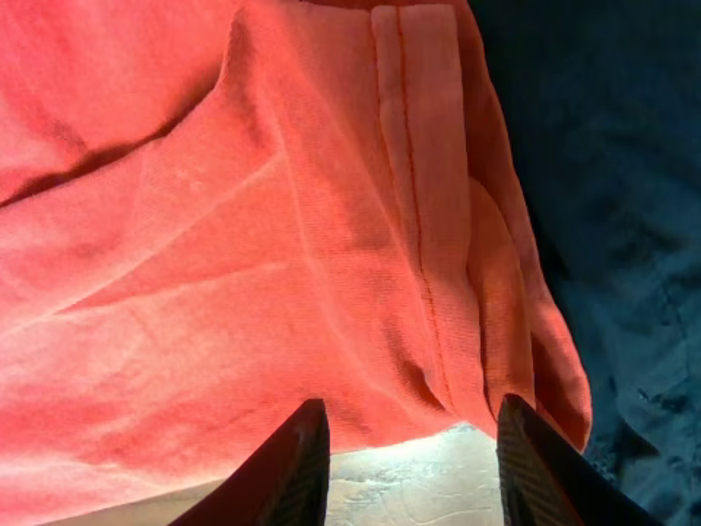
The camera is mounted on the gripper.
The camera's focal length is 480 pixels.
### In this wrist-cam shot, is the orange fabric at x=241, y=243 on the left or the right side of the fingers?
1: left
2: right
1

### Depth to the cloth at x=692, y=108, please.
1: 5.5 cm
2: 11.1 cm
2

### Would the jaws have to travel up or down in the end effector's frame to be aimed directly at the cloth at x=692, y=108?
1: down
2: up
2

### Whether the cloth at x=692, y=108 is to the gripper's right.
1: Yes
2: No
1

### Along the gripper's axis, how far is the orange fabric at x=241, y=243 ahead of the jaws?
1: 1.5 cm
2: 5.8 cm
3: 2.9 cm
2

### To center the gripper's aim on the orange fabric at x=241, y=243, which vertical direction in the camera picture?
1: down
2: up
2

